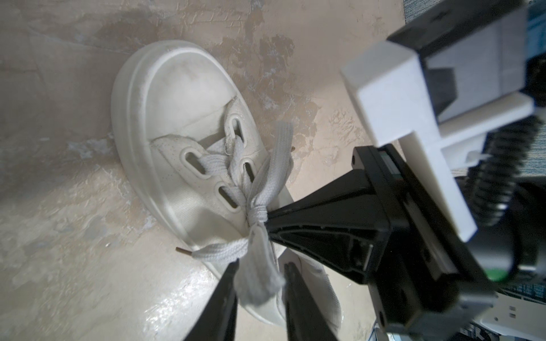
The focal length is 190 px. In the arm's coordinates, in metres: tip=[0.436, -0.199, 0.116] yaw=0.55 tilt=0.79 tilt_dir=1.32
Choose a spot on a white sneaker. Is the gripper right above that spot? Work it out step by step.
White sneaker: pixel (192, 152)
Where the gripper would land: (229, 253)
Error right in the image: about -0.019 m
Error up in the image: about 0.060 m
Image right, in the arm's axes = (cos(yaw), sin(yaw)) = (cos(0.55), sin(0.55)) = (0.853, 0.523)
Image up, in the arm's axes = (-sin(yaw), cos(yaw)) = (-0.523, 0.853)
Move = error right * image right + error up * image up = -0.019 * (0.853, 0.523) + 0.060 * (-0.523, 0.853) = (-0.048, 0.041) m
Target = tip + move = (0.436, -0.199) + (-0.048, 0.041) = (0.388, -0.158) m
Length of the move = sqrt((-0.048)^2 + 0.041^2) = 0.063 m
Lined up (within 0.02 m)? 0.063 >= 0.02, so no
